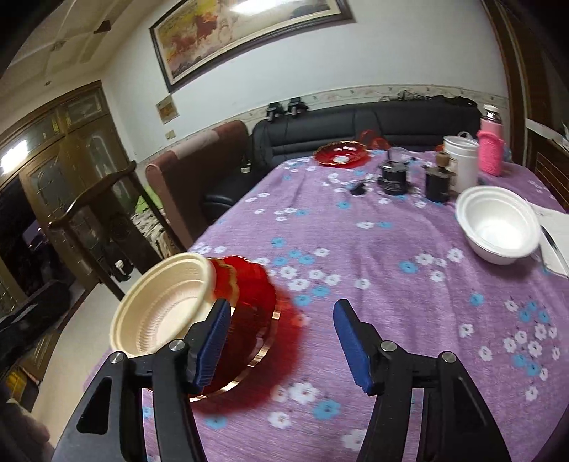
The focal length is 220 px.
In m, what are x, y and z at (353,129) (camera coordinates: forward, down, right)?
(1.227, -0.757, 0.473)

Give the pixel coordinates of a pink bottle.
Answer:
[491,149]

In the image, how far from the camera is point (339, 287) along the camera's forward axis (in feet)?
0.866

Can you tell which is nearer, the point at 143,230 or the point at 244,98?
the point at 244,98

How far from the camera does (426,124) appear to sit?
100.3 cm

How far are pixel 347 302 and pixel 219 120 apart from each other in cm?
218.6

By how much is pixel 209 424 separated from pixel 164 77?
2.710m

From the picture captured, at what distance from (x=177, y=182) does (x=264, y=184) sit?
2.911ft

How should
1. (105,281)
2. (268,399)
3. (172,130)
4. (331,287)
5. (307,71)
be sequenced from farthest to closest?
(172,130) → (307,71) → (105,281) → (331,287) → (268,399)

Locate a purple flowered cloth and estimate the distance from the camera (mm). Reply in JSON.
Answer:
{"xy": [391, 284], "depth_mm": 240}

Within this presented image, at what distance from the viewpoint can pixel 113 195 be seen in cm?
62.1

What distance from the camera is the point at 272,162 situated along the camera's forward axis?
5.100ft

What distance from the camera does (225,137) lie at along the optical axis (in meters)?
1.509

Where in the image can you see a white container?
(462, 162)

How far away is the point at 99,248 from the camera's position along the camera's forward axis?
216.4cm

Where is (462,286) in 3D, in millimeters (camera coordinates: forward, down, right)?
(197, 51, 224)

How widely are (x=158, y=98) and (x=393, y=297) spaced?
281.2cm

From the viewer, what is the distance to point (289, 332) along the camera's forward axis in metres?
0.233

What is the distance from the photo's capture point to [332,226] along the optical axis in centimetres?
36.7

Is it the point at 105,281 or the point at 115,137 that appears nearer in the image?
the point at 105,281

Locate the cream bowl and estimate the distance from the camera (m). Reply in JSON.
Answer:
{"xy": [164, 306], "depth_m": 0.246}
